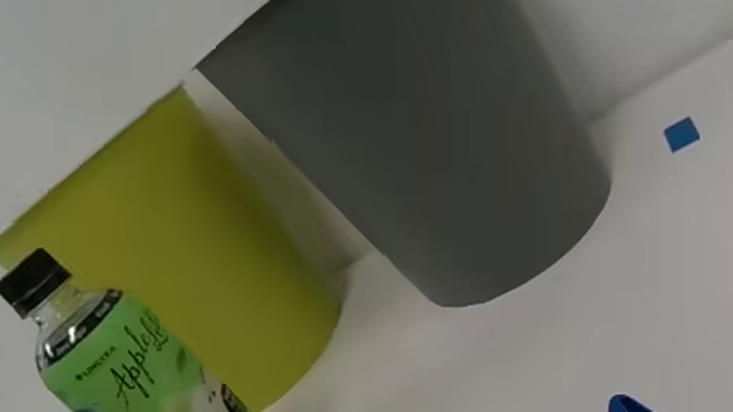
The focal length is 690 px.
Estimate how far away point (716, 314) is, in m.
0.308
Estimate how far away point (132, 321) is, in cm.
34.5
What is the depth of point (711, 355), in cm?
29.1
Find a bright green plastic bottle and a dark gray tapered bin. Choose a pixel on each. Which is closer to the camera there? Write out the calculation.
Bright green plastic bottle: pixel (144, 391), depth ~ 34.0 cm
Dark gray tapered bin: pixel (407, 72), depth ~ 37.6 cm
Depths: 34.0 < 37.6
Answer: bright green plastic bottle
